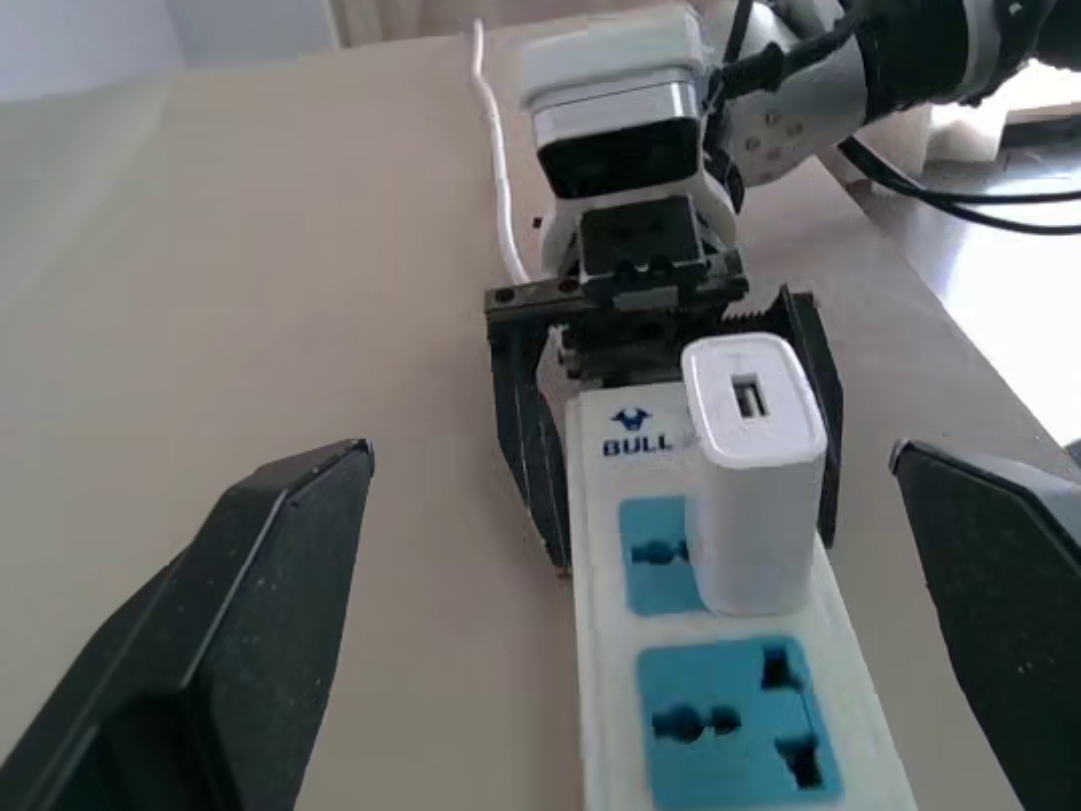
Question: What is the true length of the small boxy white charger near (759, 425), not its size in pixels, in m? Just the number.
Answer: 0.058

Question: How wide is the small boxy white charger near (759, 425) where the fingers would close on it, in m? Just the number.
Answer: 0.023

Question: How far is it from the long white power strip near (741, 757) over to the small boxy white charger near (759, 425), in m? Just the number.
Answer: 0.061

